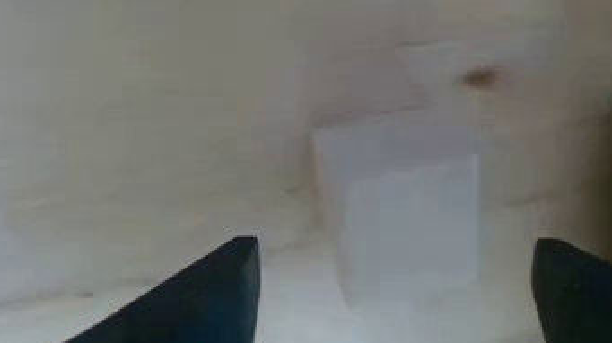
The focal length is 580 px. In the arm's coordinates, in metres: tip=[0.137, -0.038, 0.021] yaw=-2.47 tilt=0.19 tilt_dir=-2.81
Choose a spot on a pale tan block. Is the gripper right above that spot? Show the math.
Pale tan block: pixel (397, 198)
Where the gripper would land: (387, 222)
Gap right in the picture ~ 0.002 m
Gap up in the picture ~ 0.006 m
Picture right, in the arm's axes = (cos(yaw), sin(yaw)) = (cos(-2.47), sin(-2.47)) = (-0.783, -0.622)
Picture up, in the arm's axes = (-sin(yaw), cos(yaw)) = (0.622, -0.783)
Move = gap right * picture right + gap up * picture up = 0.002 * (-0.783, -0.622) + 0.006 * (0.622, -0.783) = (0.002, -0.006) m
New position = tip + move = (0.137, -0.038) + (0.002, -0.006) = (0.139, -0.044) m
Distance to move = sqrt(0.002**2 + (-0.006)**2) = 0.006 m
Lined up (within 0.02 m)? 0.006 < 0.02, so yes
